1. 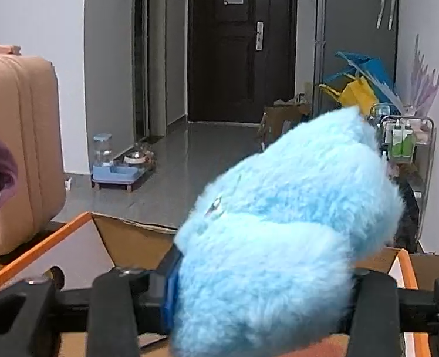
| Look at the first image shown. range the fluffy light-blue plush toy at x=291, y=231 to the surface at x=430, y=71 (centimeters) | 211.3 |
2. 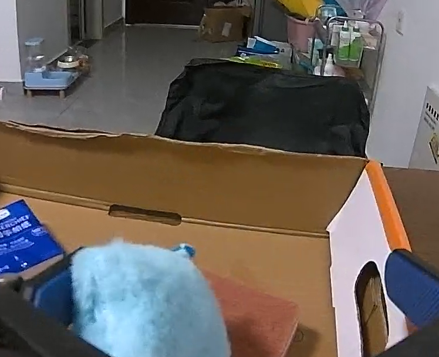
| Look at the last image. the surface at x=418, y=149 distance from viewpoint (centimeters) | 128.6 |
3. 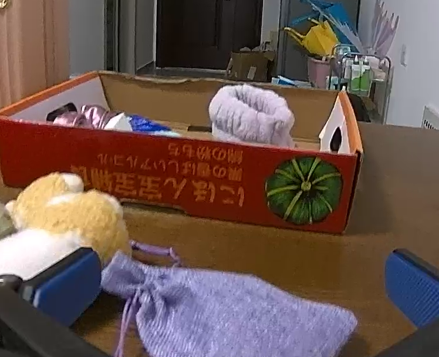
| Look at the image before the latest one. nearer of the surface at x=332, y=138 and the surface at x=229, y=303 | surface at x=229, y=303 |
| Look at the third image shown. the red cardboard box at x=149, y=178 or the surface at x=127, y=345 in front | surface at x=127, y=345 |
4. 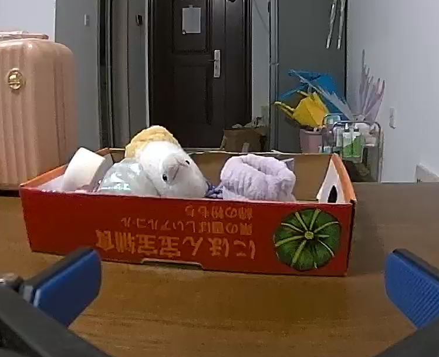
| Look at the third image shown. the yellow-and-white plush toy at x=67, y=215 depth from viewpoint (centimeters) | 25.0 |
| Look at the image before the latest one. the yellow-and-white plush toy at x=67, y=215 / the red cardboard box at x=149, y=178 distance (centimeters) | 11.5 |
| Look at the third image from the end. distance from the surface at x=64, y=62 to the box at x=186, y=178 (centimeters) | 280.9 |
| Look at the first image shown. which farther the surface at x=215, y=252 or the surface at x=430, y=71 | surface at x=430, y=71 |
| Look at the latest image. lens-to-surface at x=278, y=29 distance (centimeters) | 300.8 |
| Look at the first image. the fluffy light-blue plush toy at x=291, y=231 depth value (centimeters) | 9.9 |
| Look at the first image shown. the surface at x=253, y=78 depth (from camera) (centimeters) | 472.3 |
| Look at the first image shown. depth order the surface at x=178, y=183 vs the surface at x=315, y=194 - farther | surface at x=178, y=183 |
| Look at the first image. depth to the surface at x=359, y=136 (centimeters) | 11.0 |
